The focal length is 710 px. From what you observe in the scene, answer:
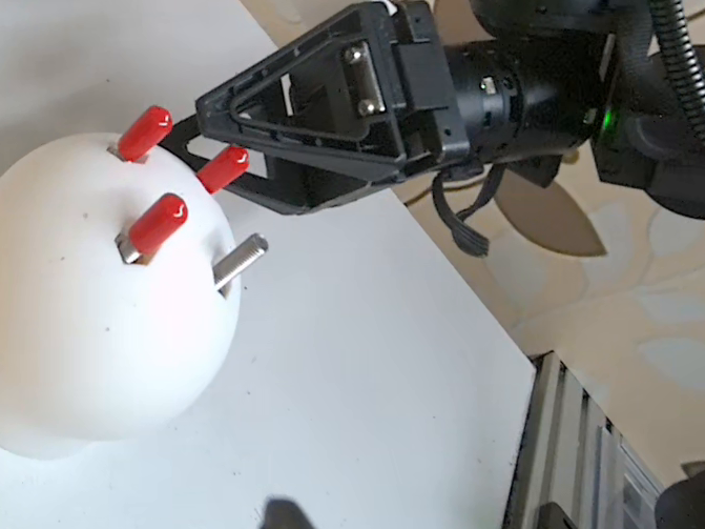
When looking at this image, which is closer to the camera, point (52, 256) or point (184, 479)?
point (52, 256)

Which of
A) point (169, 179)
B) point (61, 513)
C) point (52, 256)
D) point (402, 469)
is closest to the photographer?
point (52, 256)

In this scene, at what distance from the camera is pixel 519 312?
2.689ft

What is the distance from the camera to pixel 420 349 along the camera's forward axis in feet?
2.009

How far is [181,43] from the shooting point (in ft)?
1.874

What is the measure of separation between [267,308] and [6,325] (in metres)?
0.250

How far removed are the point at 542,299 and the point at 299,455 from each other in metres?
0.433

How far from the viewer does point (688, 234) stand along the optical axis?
753 millimetres

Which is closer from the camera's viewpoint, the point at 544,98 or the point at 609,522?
the point at 544,98

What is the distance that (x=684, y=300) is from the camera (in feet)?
2.541

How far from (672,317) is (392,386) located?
34.1 cm

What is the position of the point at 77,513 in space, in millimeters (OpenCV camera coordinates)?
(-116, 101, 299)

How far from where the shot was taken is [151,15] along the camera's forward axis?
1.830 feet

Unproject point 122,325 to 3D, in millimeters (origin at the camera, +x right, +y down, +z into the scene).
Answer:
(-78, 21, 238)

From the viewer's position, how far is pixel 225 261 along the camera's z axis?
267 mm

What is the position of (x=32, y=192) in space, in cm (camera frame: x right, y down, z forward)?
(-11.6, -2.2, 24.1)

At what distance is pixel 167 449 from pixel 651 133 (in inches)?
9.64

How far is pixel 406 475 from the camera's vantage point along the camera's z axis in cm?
50.8

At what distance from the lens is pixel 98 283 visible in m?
0.234

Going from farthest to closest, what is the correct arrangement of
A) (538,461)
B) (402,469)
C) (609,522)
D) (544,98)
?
(609,522)
(538,461)
(402,469)
(544,98)

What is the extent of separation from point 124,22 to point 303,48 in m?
0.276

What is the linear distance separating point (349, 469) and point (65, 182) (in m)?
0.277
